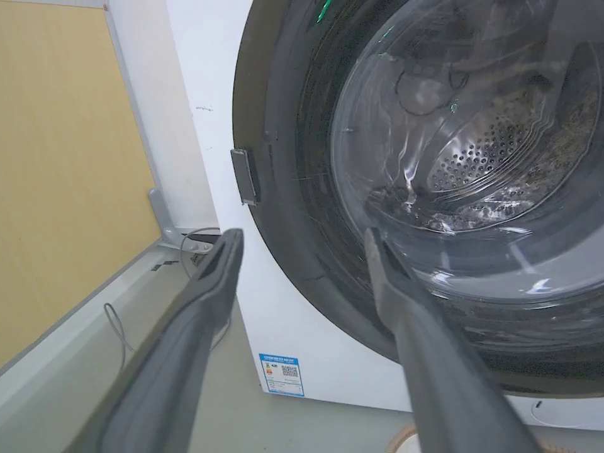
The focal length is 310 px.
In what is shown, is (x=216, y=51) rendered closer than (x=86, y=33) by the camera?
Yes

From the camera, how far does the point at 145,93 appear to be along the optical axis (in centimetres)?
90.2

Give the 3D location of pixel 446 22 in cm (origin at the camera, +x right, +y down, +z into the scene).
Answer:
(13.0, -18.4, 26.2)

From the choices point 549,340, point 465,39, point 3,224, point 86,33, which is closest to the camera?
point 465,39

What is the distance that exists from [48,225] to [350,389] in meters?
0.76

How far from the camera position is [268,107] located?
0.29 metres

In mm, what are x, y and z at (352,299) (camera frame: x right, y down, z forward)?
(61, 88, 373)

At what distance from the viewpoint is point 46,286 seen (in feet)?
2.39

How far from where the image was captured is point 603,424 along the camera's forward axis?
0.43m

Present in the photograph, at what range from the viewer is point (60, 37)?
0.70 m

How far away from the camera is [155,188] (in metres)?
1.01

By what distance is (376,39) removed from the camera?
0.895 feet

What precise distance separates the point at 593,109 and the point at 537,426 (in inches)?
18.95

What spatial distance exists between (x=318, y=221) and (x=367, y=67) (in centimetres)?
16.6

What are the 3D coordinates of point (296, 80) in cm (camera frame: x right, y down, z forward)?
(-0.5, -13.4, 27.7)

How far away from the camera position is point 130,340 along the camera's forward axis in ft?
2.56

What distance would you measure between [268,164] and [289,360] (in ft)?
1.14

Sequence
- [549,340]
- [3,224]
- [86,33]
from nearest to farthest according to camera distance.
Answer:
[549,340] → [3,224] → [86,33]

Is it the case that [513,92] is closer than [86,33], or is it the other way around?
[513,92]

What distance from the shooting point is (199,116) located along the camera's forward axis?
33.3 centimetres

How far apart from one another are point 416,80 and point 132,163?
0.89 m

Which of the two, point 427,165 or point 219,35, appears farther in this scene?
point 427,165

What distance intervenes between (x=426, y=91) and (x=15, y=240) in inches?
33.38
